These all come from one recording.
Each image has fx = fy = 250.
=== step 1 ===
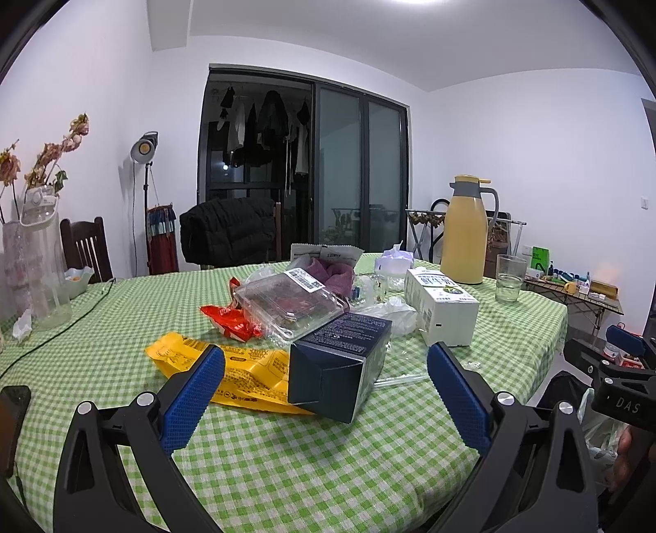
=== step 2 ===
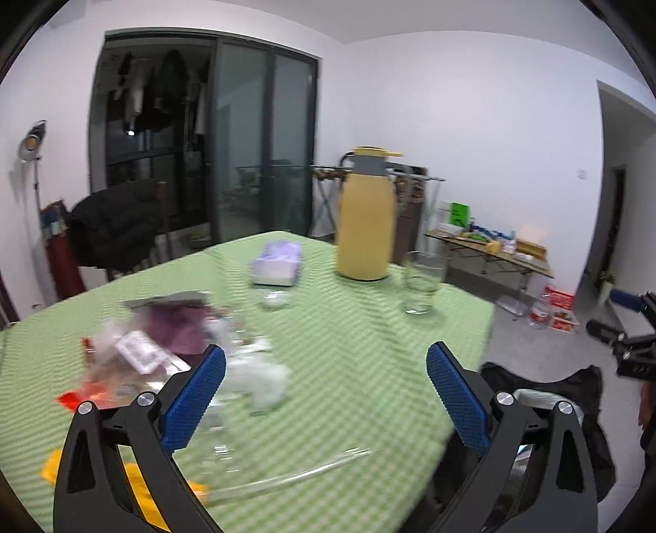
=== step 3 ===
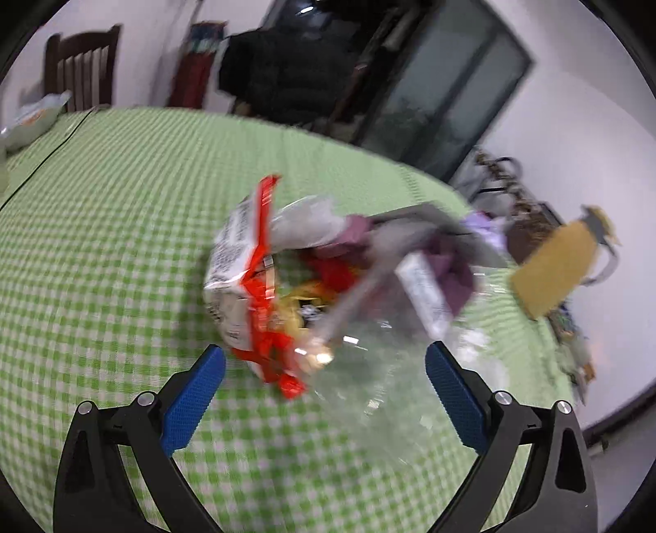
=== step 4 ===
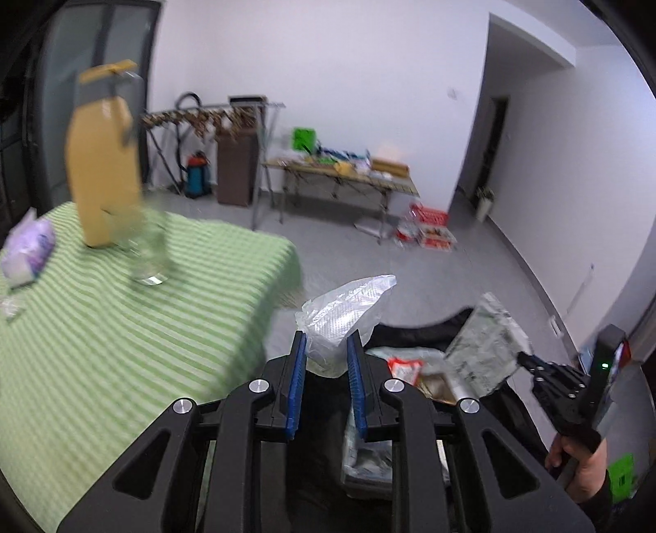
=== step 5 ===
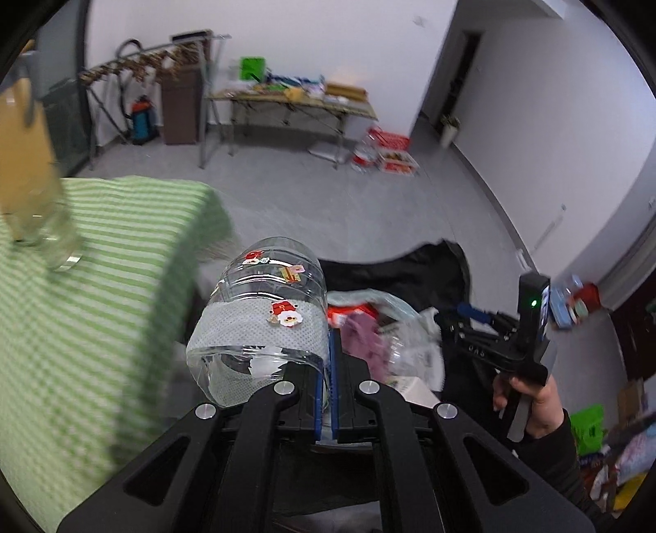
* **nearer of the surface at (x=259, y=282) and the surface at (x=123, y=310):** surface at (x=259, y=282)
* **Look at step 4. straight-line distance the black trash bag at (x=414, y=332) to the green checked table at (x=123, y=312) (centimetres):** 60
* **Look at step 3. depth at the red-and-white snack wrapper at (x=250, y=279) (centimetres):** 14
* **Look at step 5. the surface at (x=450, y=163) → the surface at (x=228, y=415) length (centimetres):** 305
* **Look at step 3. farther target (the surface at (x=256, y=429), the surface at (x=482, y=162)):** surface at (x=482, y=162)
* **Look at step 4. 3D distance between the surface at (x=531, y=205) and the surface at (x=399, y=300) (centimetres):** 206
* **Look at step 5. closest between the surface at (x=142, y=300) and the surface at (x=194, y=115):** surface at (x=142, y=300)
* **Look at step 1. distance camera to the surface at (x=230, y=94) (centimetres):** 221
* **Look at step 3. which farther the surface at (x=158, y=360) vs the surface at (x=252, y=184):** surface at (x=252, y=184)
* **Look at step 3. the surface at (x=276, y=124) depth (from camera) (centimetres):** 80
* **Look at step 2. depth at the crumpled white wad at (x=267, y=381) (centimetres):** 28
